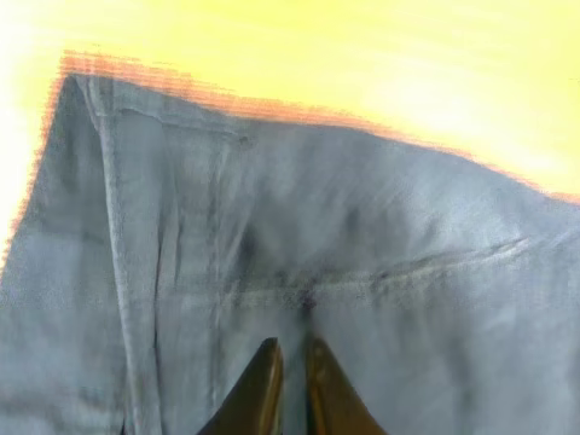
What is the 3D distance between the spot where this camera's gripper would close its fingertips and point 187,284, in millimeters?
51

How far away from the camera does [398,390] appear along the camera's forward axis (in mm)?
164

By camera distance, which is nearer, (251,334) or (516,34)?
(251,334)

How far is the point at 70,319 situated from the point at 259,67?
10.3 centimetres

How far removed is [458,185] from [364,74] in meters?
0.070

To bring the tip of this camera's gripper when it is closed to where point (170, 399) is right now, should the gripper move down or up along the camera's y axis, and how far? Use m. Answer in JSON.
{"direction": "down", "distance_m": 0.024}

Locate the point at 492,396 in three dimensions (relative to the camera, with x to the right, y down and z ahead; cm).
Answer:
(9.9, 8.8, 18.8)

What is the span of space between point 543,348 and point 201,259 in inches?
7.71

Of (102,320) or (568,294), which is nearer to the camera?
(102,320)

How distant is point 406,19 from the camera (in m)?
0.174

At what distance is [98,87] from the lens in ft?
0.391

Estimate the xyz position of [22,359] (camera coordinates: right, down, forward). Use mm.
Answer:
(-74, 39, 108)

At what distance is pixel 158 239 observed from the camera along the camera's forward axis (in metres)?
0.127

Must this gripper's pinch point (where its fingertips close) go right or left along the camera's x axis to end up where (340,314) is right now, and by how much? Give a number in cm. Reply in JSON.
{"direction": "right", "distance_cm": 1.9}

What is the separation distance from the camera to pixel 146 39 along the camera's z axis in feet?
0.412

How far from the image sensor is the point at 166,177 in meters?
0.129

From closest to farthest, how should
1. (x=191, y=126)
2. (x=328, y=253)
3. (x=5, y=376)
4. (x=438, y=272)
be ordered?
(x=5, y=376) < (x=191, y=126) < (x=328, y=253) < (x=438, y=272)

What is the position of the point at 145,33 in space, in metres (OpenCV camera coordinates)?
(-0.046, -0.059, 0.126)

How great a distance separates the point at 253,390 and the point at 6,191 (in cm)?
9.0

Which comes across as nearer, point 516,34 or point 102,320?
point 102,320

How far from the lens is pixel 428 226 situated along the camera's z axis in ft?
0.581

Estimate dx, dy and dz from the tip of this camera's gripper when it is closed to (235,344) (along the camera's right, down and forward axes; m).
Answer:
(-0.020, 0.010, 0.040)

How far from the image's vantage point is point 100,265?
119mm

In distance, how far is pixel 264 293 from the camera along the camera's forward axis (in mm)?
143

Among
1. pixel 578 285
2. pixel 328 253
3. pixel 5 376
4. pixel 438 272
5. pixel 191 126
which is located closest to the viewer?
pixel 5 376

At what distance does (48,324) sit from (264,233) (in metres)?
0.071

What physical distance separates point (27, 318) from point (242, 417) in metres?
0.082
